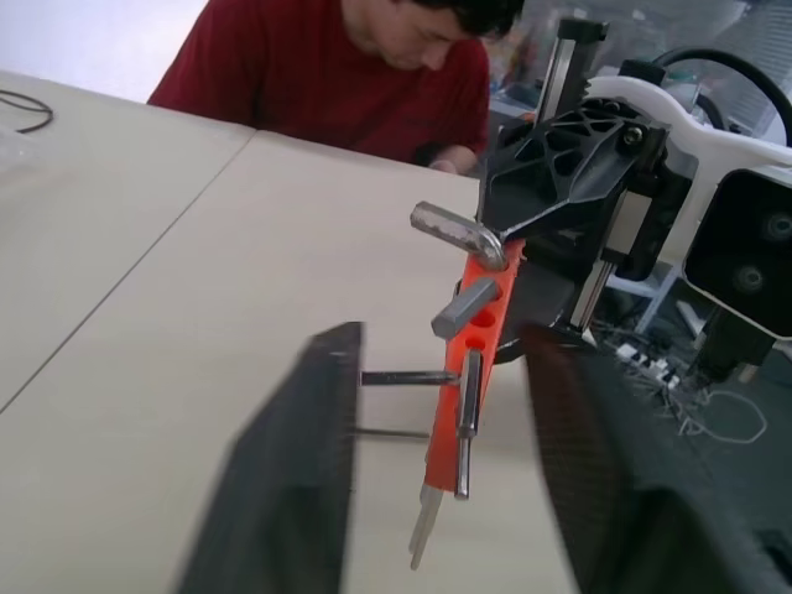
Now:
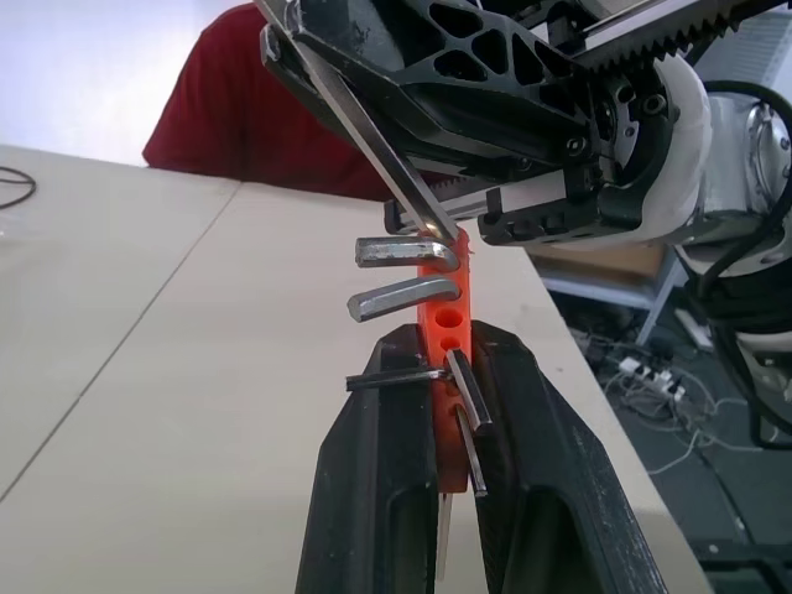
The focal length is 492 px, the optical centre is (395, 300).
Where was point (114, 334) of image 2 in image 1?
[126, 260]
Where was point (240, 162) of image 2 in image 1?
[256, 112]
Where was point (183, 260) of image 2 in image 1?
[196, 198]
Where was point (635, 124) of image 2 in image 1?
moved
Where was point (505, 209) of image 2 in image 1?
moved
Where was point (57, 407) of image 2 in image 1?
[69, 322]
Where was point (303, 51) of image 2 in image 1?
moved
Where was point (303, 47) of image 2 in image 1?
moved
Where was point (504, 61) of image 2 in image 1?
on the gripper
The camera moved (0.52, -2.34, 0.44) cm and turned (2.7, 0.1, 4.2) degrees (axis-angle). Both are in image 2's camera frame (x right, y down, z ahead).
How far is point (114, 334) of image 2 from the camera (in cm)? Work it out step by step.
Same point in image 1: (126, 260)
Lens distortion: small
Corrected for the turn = (126, 260) rotated by (-2.7, -0.1, -4.2) degrees = (124, 303)
Parallax in y = 303 - 334 = -31 px
Pixels from centre = 303 - 300 = 3 px
Depth = (focal length × move down - pixels from centre × move ahead) / parallax = (492 × (-2.34) - 3 × 0.44) / (-31) = (-1151.28 - 1.32) / (-31) = -1152.6 / (-31) = 37.2 cm
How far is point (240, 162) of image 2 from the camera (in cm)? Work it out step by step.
Same point in image 1: (256, 112)
Lens distortion: small
Corrected for the turn = (256, 112) rotated by (-2.7, -0.1, -4.2) degrees = (245, 148)
Parallax in y = 148 - 162 = -14 px
Pixels from centre = 148 - 300 = -152 px
Depth = (focal length × move down - pixels from centre × move ahead) / parallax = (492 × (-2.34) - (-152) × 0.44) / (-14) = (-1151.28 - (-66.88)) / (-14) = -1084.4 / (-14) = 77.5 cm
